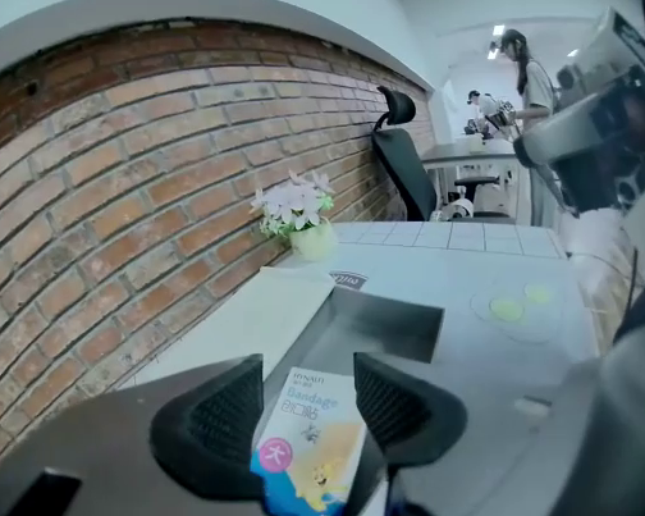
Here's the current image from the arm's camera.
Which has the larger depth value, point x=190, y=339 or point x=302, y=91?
point x=302, y=91
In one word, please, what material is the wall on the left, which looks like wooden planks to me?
Brick
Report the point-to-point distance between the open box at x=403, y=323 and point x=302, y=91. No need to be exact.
around 72 cm
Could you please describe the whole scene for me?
A black two-fingered gripper is positioned around a bandage package at an open grey container on a light-coloured table. A small pot of pale flowers stands near a brick wall on the left. Further back there are a black office chair, a desk, robotic equipment and two people.
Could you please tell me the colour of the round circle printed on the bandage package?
Bright pink
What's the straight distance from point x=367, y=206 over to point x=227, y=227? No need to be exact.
around 63 cm
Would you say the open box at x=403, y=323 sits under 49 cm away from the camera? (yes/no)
yes
